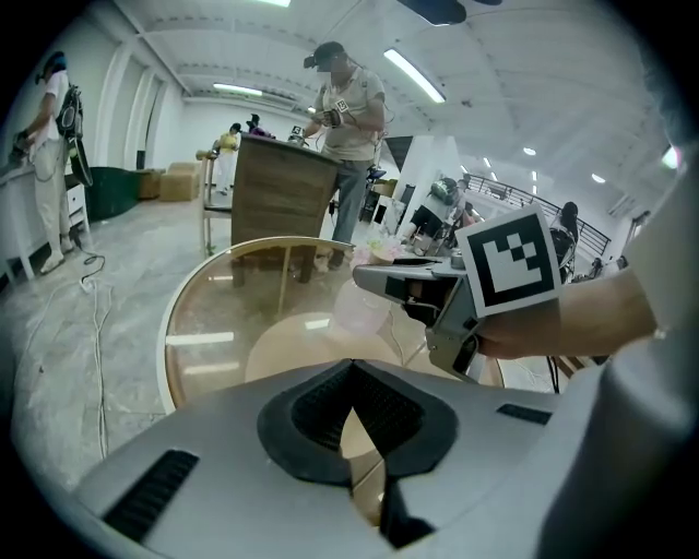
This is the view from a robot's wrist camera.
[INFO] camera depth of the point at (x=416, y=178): 348.7 centimetres
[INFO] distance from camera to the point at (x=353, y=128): 85.0 centimetres
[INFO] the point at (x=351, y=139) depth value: 90.3 centimetres
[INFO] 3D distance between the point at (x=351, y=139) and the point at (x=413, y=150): 376.0 centimetres
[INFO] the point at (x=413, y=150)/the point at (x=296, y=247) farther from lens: the point at (x=413, y=150)
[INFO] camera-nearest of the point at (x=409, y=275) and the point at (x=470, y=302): the point at (x=470, y=302)
